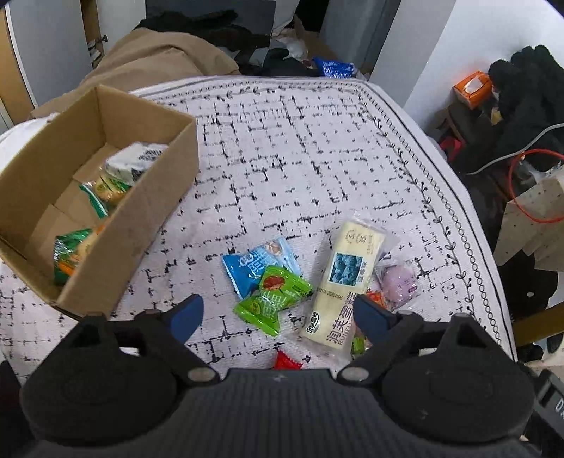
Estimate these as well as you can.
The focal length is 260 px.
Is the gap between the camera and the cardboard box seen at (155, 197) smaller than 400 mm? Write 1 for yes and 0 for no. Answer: 1
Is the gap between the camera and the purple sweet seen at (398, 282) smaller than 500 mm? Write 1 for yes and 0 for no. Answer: 1
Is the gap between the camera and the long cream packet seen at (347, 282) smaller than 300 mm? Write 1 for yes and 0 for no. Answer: 1
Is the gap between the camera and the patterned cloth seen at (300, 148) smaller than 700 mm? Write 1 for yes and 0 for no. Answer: 1
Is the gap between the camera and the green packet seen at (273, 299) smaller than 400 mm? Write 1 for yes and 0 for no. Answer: 1
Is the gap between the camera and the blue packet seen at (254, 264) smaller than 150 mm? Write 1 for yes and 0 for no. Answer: 0
